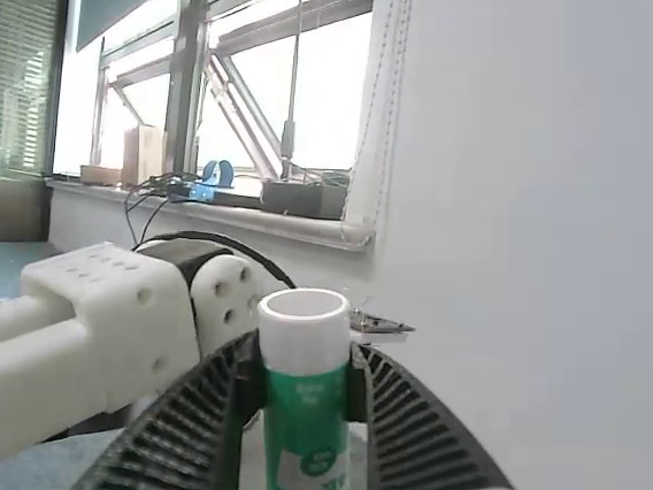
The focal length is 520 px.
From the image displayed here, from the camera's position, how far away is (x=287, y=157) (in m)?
1.006

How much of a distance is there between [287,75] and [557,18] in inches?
26.54

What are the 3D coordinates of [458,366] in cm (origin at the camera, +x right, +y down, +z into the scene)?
(13.6, 12.5, 54.2)

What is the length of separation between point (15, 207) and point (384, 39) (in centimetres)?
205.3

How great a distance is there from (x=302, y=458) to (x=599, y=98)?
44.9 cm

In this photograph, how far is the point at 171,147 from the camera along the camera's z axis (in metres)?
1.456

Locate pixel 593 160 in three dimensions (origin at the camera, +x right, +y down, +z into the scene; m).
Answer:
(0.229, -0.073, 0.452)

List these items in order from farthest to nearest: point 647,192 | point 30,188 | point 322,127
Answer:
point 30,188 > point 322,127 > point 647,192

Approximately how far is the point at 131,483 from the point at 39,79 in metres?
2.578

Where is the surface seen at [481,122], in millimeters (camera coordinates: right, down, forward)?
(159, -126, 540)

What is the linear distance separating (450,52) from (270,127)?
1.940ft

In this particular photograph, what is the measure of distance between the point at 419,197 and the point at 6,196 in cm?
212.2

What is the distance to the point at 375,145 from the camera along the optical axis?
0.652 meters

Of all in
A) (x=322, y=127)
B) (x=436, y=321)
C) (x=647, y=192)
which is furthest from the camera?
(x=322, y=127)

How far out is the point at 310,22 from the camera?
1048 mm

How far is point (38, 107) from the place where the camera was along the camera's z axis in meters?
2.232

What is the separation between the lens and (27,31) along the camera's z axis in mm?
2196

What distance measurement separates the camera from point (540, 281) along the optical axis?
1.569 ft

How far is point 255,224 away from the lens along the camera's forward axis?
825mm

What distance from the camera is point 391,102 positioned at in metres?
0.637

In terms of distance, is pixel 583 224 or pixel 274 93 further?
pixel 274 93

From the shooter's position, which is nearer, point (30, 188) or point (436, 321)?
point (436, 321)
